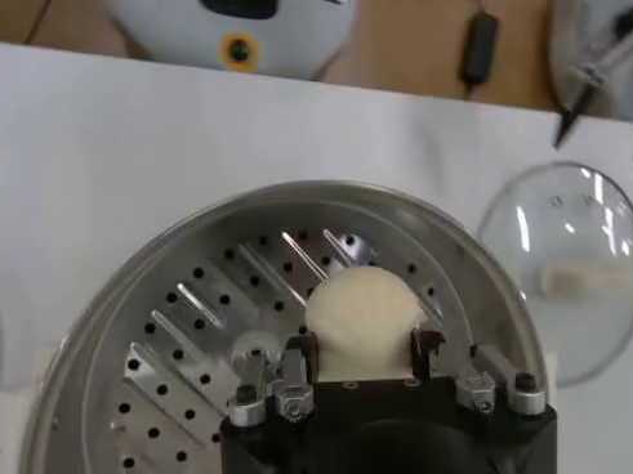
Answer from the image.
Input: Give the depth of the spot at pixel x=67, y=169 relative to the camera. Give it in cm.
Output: 40 cm
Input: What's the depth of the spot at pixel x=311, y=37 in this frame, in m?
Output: 0.97 m
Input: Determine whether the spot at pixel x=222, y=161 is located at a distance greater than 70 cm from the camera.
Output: no
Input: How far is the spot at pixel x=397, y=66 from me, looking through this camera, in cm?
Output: 125 cm
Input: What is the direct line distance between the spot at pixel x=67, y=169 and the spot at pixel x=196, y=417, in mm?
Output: 258 mm
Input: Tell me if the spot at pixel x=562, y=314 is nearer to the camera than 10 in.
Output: no
